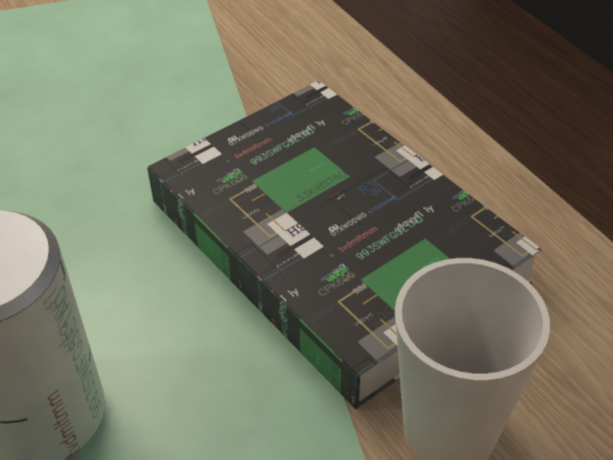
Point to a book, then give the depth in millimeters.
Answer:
[327, 227], 525 millimeters

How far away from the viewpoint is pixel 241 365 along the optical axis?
0.50 meters

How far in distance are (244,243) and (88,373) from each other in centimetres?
12.0

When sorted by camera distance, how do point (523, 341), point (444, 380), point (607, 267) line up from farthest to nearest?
1. point (607, 267)
2. point (523, 341)
3. point (444, 380)

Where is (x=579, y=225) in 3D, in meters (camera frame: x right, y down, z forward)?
(0.168, -0.003, 0.567)

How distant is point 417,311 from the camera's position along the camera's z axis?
429 millimetres

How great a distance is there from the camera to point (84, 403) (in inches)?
17.48

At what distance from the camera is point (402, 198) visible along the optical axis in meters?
0.54

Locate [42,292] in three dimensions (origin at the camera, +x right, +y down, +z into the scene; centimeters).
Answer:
(-10.9, 2.6, 38.0)

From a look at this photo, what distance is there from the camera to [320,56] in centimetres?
68.9

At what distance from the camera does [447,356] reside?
18.20 inches

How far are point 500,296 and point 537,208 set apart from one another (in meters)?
0.17

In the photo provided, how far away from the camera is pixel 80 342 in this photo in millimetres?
427

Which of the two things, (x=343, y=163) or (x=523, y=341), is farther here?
(x=343, y=163)

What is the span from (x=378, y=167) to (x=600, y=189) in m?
1.24

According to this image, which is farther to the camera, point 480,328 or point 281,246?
point 281,246

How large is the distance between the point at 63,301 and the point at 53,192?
207 millimetres

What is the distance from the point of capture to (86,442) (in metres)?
0.46
